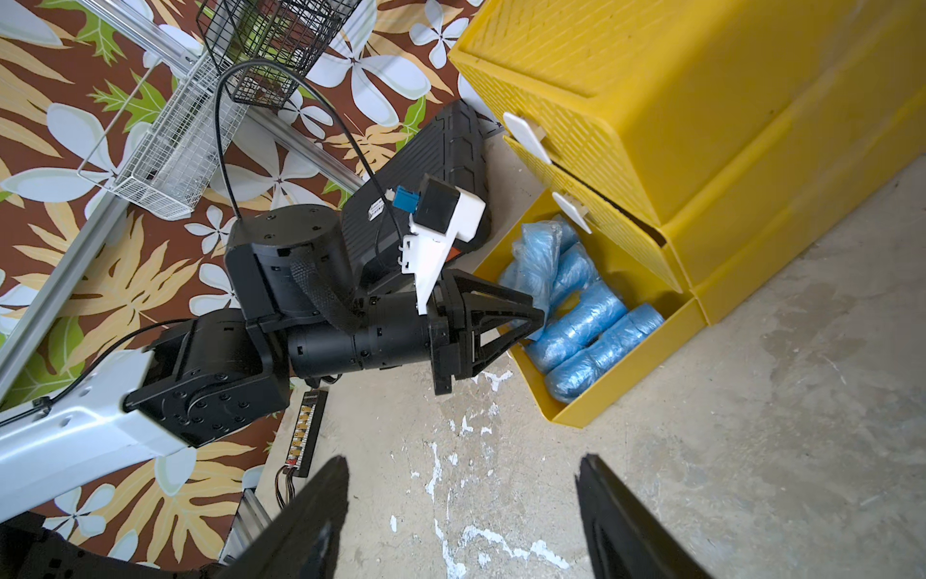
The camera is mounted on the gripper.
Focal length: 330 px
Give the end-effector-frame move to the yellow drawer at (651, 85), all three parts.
2.6 inches right; 3.8 inches up; 2.7 inches forward
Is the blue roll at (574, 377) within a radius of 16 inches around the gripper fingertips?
yes
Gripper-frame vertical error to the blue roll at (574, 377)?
4.0 inches down
